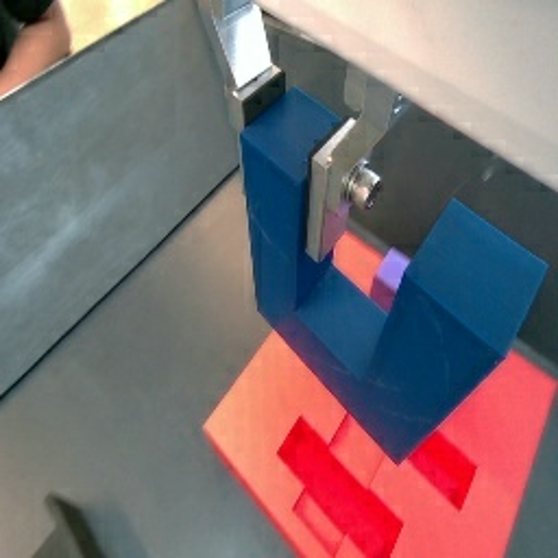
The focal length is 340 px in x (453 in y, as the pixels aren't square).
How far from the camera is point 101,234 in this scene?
0.446 meters

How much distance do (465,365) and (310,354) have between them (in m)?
0.093

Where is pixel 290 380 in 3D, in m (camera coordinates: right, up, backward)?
(0.017, -0.073, -0.325)

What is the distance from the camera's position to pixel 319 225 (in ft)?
0.415

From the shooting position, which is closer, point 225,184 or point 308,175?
point 308,175

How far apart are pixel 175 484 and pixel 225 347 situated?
12.2 cm

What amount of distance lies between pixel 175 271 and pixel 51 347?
0.539ft

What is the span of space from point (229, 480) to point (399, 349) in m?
0.268

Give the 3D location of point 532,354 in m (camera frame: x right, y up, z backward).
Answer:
(0.292, -0.064, -0.378)

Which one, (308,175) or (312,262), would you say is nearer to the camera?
(308,175)

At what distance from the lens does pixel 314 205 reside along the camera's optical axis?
0.123 meters

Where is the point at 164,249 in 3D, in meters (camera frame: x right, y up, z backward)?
(-0.153, 0.031, -0.480)

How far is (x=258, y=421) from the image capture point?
309 mm

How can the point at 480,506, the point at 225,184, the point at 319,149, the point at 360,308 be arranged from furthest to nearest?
the point at 225,184 → the point at 480,506 → the point at 360,308 → the point at 319,149

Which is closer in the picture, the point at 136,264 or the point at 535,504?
the point at 535,504

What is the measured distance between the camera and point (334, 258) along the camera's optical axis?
0.387 metres

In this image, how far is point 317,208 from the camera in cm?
12.3

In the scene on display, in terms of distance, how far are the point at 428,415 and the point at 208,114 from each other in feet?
1.594

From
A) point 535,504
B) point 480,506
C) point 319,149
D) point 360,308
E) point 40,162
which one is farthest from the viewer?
point 40,162

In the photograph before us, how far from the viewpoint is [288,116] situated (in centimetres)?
13.0

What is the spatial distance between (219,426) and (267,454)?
1.89 inches

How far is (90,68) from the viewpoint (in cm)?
44.6

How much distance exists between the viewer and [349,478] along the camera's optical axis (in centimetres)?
29.3
